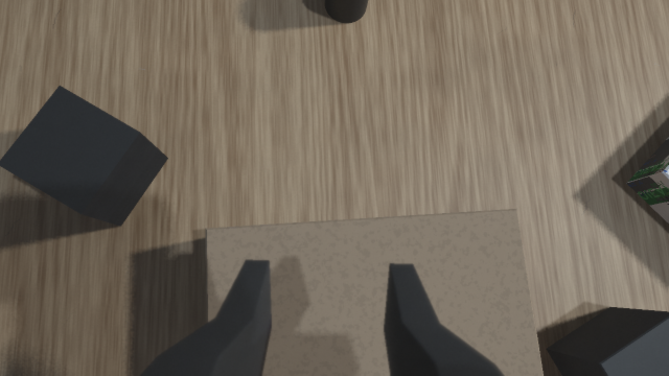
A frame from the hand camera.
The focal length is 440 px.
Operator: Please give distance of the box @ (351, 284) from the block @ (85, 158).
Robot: 11.2 cm.
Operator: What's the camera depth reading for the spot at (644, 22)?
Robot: 24.0 cm.
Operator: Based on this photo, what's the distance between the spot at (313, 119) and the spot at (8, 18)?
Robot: 15.5 cm.
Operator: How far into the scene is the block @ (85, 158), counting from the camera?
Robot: 16.7 cm.
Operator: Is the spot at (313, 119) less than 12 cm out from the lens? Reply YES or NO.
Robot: NO.
